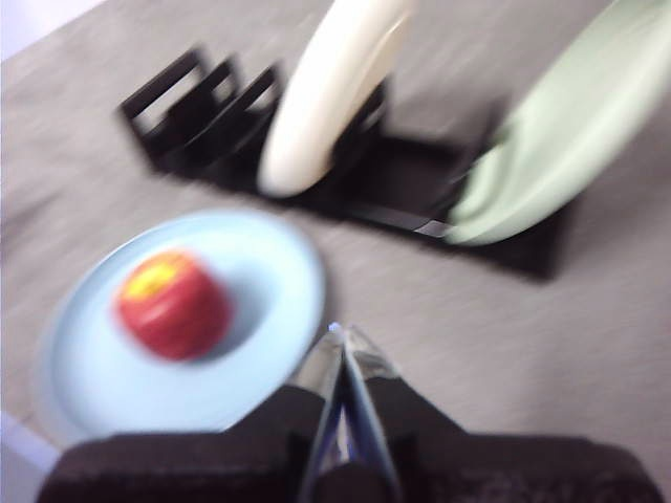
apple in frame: Yep.
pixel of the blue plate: (274,284)
